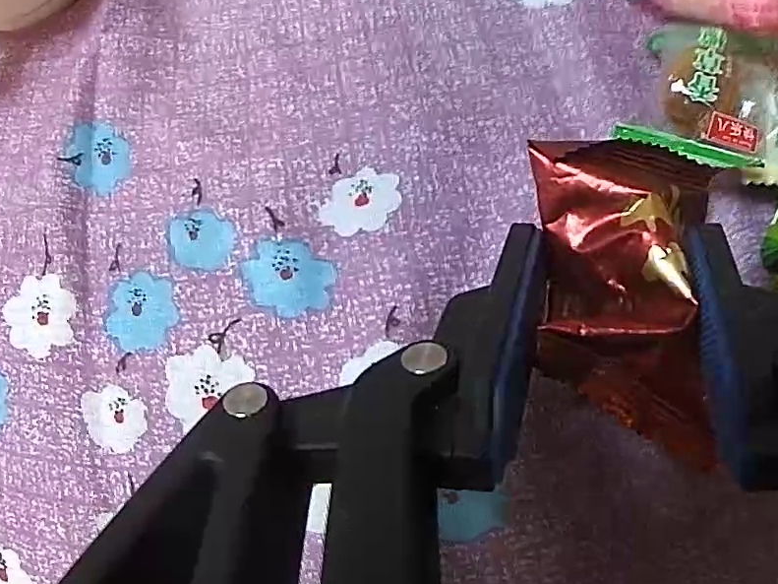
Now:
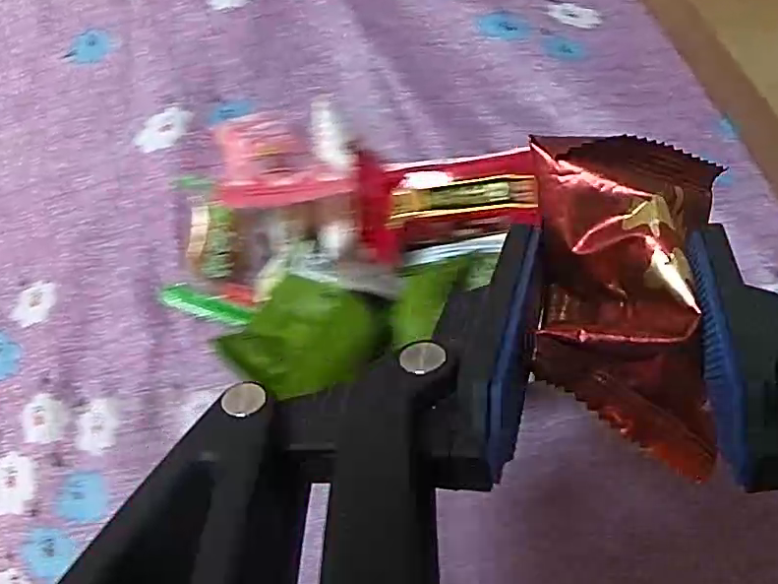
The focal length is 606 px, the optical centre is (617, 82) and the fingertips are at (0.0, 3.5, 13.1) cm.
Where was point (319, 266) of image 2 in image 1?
out of view
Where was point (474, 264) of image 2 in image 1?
out of view
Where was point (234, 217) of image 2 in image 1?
[720, 81]
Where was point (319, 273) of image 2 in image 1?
out of view
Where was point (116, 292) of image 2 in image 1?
[511, 190]
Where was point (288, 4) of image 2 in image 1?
out of view
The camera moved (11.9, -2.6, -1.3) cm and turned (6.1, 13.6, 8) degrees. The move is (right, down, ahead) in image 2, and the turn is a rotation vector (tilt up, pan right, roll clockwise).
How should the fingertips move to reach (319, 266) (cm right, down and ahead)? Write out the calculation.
In image 1: out of view, so can't triangulate
Depth by eye ~ 15.8 cm
Right of the camera ~ -8.8 cm
Down from the camera ~ 5.4 cm
From the fingertips = (right, down, depth) - fingertips = (-8.8, 5.4, 15.8) - (0.0, 3.5, 13.1) = (-8.8, 1.9, 2.7) cm
Is that point where the fingertips would close? no
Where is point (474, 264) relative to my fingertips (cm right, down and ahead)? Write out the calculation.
In image 1: out of view, so can't triangulate
Depth by eye ~ 17.6 cm
Right of the camera ~ -4.4 cm
Down from the camera ~ 5.6 cm
From the fingertips = (right, down, depth) - fingertips = (-4.4, 5.6, 17.6) - (0.0, 3.5, 13.1) = (-4.4, 2.1, 4.5) cm
Is that point where the fingertips would close? no
